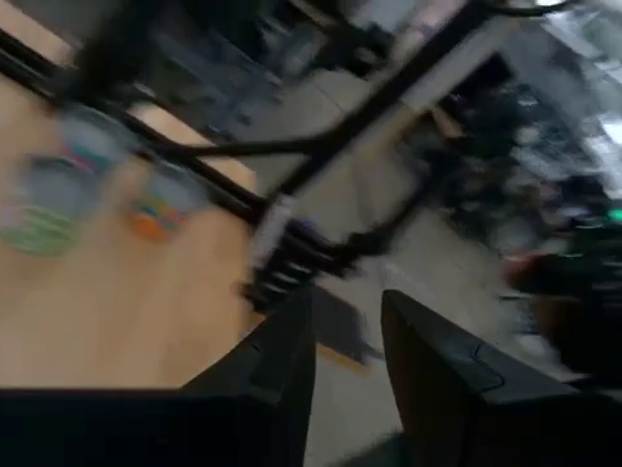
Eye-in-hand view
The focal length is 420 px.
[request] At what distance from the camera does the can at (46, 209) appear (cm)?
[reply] 31.8 cm or so.
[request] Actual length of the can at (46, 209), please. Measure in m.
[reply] Somewhere around 0.081 m.
